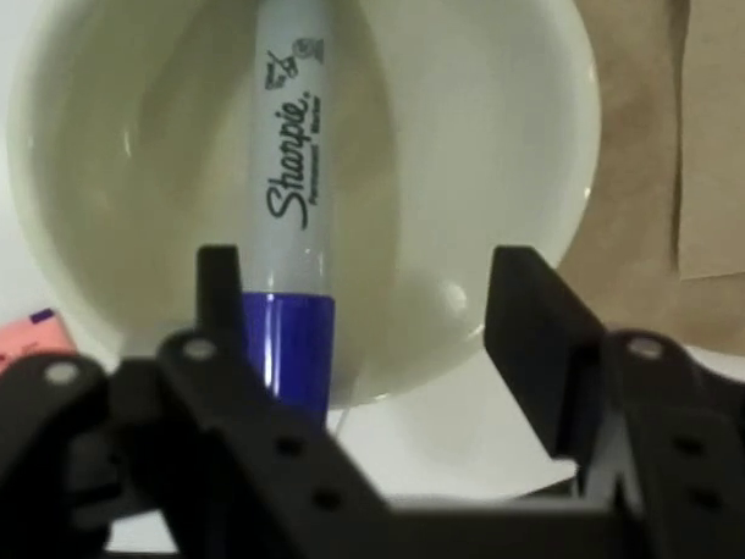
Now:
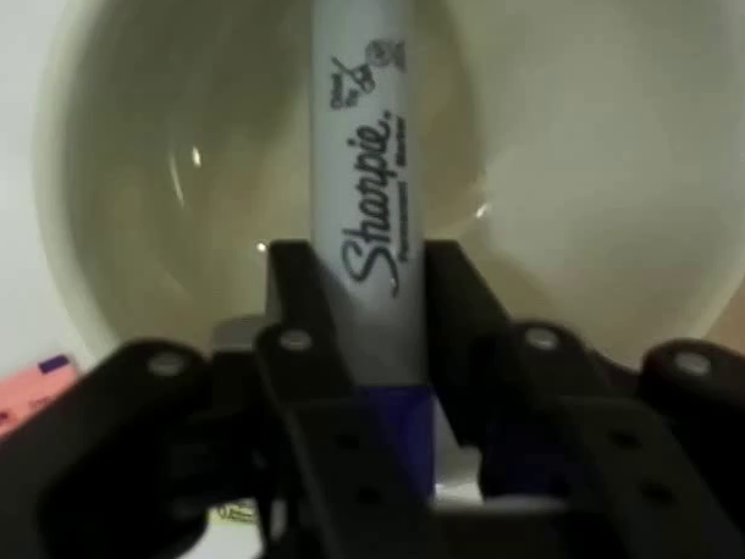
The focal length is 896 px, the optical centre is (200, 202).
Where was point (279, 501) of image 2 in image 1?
on the gripper
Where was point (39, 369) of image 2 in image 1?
[30, 319]
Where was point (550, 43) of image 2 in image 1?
[431, 58]
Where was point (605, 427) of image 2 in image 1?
on the gripper
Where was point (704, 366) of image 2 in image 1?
on the gripper
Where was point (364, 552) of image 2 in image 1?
on the gripper
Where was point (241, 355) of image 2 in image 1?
on the gripper
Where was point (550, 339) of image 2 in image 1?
on the gripper
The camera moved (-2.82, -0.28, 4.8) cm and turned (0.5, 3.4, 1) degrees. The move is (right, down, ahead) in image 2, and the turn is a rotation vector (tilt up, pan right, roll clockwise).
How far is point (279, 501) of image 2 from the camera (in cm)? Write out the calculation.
Same point in image 1: it moves with the camera, so can't triangulate
Depth ≈ 10.7 cm
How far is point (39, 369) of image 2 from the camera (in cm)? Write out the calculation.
Same point in image 1: (30, 319)
Lens distortion: small
Corrected for the turn = (30, 319) rotated by (-0.5, -3.4, -1) degrees = (-24, 332)
Shift in x = -24 - 39 = -63 px
Pixels from centre = -24 - 200 = -224 px
Depth = (focal length * move right - pixels from centre * move ahead) / shift = (896 * (-2.82) - (-224) * 4.8) / (-63) = (-2526.72 - (-1075.2)) / (-63) = -1451.52 / (-63) = 23.0 cm
